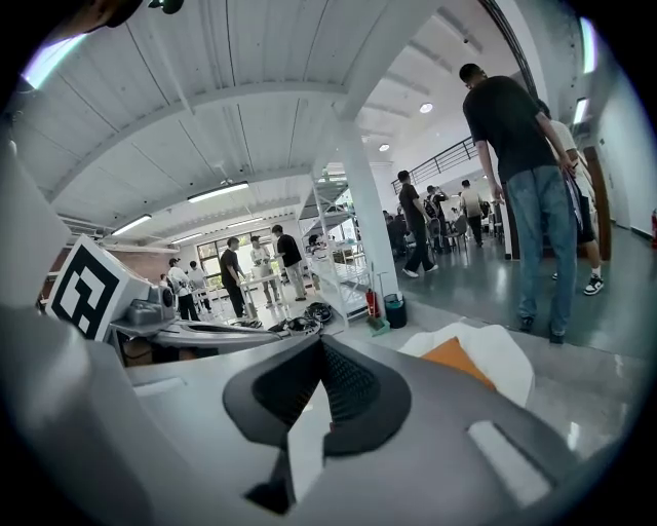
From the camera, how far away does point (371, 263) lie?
6.026 feet

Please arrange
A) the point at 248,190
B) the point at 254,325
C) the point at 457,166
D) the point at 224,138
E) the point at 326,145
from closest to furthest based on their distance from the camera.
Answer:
1. the point at 224,138
2. the point at 326,145
3. the point at 254,325
4. the point at 248,190
5. the point at 457,166

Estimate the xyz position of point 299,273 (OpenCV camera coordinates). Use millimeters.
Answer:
(-636, 327, 3507)

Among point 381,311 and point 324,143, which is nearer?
point 381,311

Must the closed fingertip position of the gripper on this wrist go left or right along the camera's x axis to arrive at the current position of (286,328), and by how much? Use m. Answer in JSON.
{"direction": "left", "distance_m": 0.534}

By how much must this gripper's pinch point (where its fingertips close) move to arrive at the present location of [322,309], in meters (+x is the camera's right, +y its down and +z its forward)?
(-0.057, 0.720, 2.213)

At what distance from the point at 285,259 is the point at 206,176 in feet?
7.61

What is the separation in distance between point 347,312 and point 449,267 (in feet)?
6.06

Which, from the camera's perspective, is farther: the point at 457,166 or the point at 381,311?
the point at 457,166

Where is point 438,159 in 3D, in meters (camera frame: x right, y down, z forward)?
(4.880, -4.356, 5.217)

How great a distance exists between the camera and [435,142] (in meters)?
5.01

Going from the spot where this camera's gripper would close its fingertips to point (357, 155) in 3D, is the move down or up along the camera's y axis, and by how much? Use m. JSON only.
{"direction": "up", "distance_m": 1.326}

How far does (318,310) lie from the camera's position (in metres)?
2.31

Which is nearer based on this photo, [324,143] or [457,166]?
[324,143]

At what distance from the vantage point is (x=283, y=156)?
2.50 m

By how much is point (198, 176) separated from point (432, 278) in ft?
13.81

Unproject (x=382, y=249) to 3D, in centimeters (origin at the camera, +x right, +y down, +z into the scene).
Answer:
(64.8, -12.2, 175.6)

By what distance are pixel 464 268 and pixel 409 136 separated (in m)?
7.67

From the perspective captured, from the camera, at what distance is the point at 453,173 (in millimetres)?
4835

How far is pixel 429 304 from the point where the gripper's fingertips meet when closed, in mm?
1654

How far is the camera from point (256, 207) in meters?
4.35

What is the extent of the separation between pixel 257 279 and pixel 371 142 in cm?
817.6

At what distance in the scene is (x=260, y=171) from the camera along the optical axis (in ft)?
8.90

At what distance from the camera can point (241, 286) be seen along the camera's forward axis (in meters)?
2.85

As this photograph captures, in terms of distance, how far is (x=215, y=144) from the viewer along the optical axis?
5.305ft

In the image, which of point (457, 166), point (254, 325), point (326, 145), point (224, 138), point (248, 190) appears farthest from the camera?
point (457, 166)

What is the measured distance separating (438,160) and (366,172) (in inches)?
256.10
